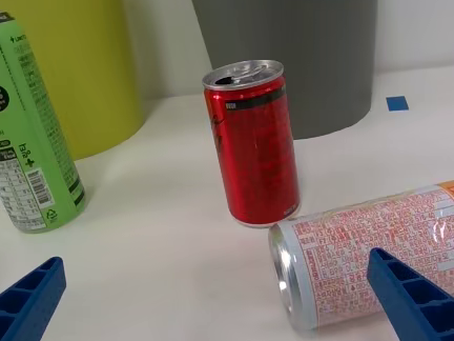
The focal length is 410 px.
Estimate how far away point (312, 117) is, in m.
0.39
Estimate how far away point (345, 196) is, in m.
0.30
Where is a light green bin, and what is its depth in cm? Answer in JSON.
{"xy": [66, 28], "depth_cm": 39.4}
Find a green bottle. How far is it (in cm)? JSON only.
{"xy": [14, 123], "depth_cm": 29.1}
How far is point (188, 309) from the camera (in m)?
0.23
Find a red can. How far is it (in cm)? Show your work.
Position in the image: (253, 143)
Endpoints: (241, 62), (262, 225)
Size in pixels = √((262 - 241)² + (225 - 62)²) = 164 px
Real size ≈ 11.2 cm
Depth = focal length · real size / size in pixels = 410 · 11.2 / 164 = 28.0 cm
